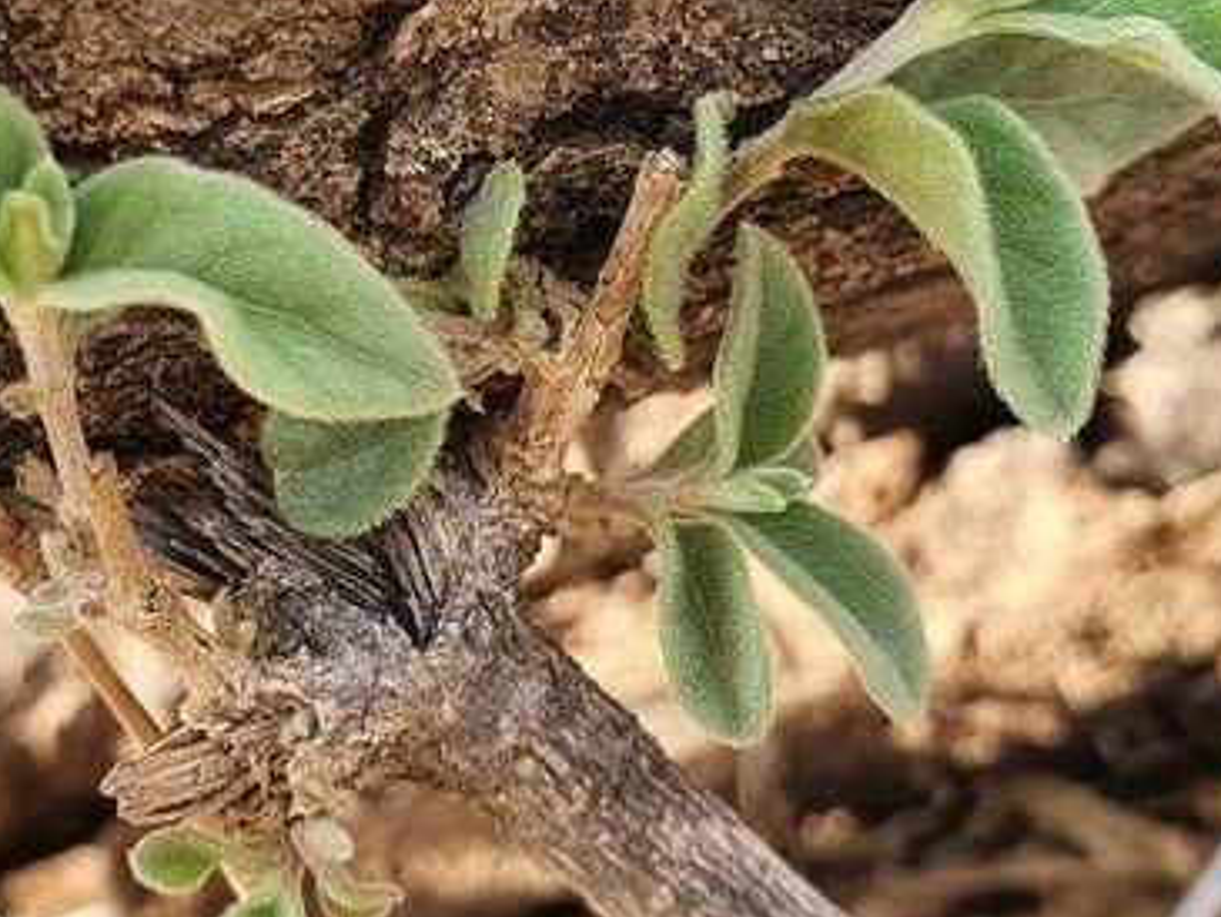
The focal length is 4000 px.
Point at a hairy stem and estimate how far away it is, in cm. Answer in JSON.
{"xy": [112, 523], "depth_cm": 26.3}
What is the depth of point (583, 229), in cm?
28.5
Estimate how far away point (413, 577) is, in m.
0.281
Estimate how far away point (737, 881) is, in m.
0.294
